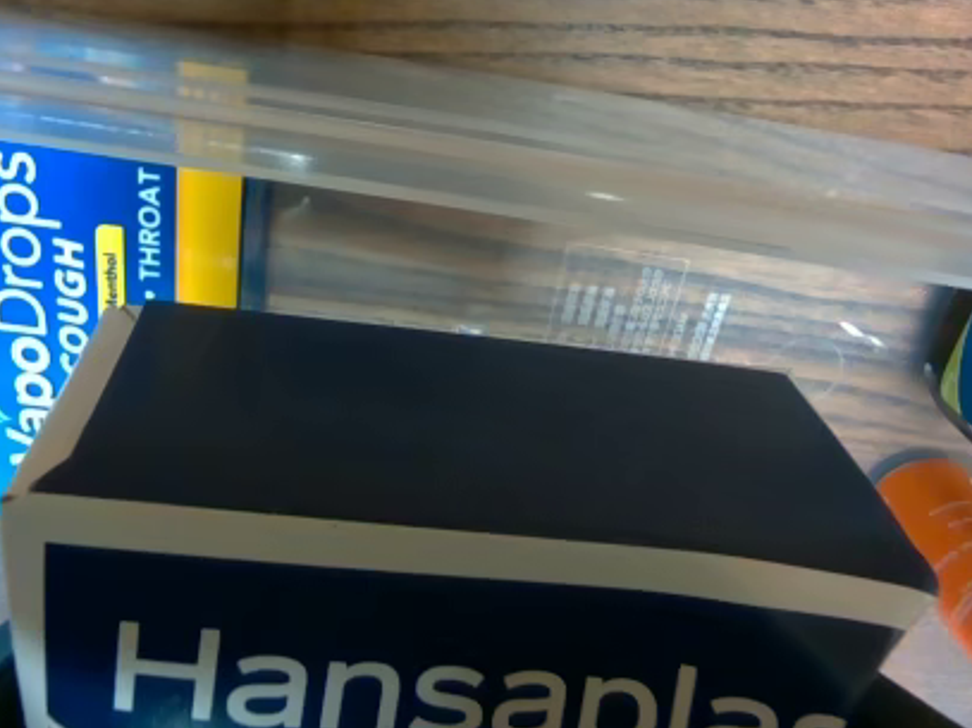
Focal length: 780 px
Operator: In the direction the gripper is pointing, how far off is the container at (500,206)?
Robot: 10.3 centimetres
Operator: Compute the up-down displacement of the container at (500,206) from the gripper's pointing axis in the gripper's own frame.
Robot: up: 2.0 centimetres
Operator: Determine if the container at (500,206) is positioned left of the end effector.
Robot: no
